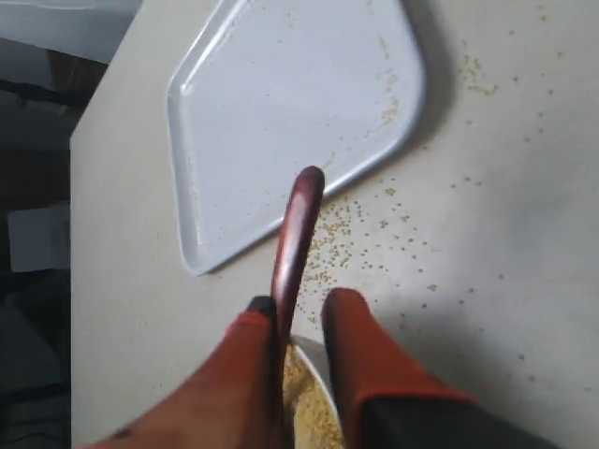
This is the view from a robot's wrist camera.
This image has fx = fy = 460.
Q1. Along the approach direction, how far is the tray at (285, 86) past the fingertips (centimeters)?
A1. 20.2 cm

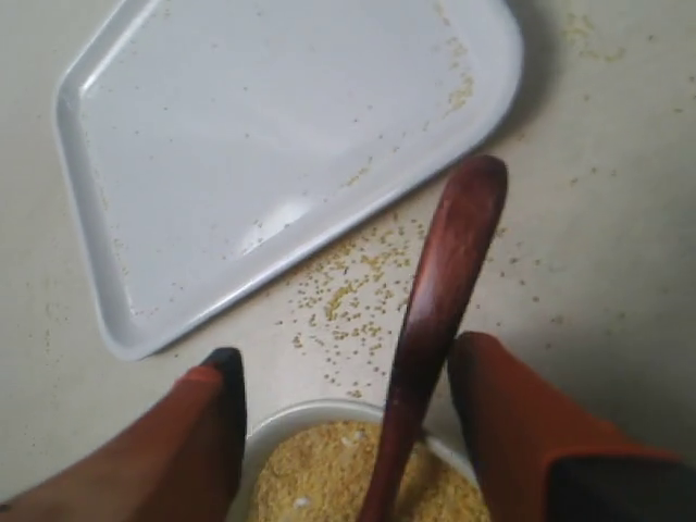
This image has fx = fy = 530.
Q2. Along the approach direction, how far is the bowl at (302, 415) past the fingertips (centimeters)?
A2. 3.4 cm

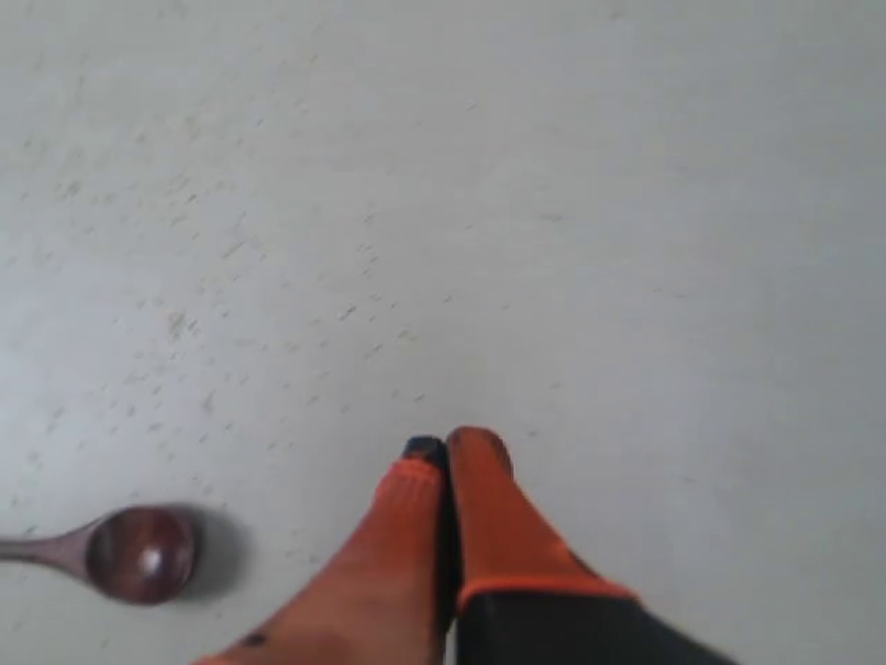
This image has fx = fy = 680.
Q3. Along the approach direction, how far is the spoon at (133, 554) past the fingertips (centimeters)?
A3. 11.9 cm

